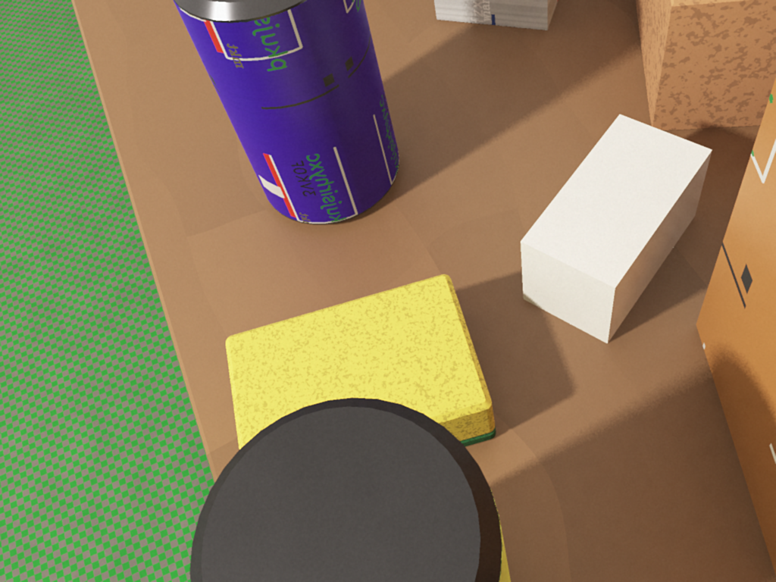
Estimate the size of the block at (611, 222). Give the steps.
Actual size ~ 8.2 cm
Opposite edges: (550, 312), (672, 135)
Apparent size = sqrt((672 - 550)**2 + (312 - 135)**2) = 215 px
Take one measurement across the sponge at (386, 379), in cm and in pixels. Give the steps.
Actual size ~ 8.9 cm
Opposite edges: (236, 423), (475, 354)
Apparent size = sqrt((475 - 236)**2 + (423 - 354)**2) = 249 px
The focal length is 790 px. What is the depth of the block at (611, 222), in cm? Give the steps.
Distance from the camera = focal length * actual size / apparent size = 790 * 8.2 / 215 = 30.1 cm
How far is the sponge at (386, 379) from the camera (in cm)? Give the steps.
Distance from the camera = focal length * actual size / apparent size = 790 * 8.9 / 249 = 28.2 cm
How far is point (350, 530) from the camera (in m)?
0.16
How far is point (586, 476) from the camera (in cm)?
28.1
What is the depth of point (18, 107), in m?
1.82
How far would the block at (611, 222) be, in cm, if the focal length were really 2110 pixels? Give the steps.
Distance from the camera = focal length * actual size / apparent size = 2110 * 8.2 / 215 = 80.5 cm
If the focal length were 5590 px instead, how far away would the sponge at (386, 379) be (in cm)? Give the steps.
Distance from the camera = focal length * actual size / apparent size = 5590 * 8.9 / 249 = 199.8 cm
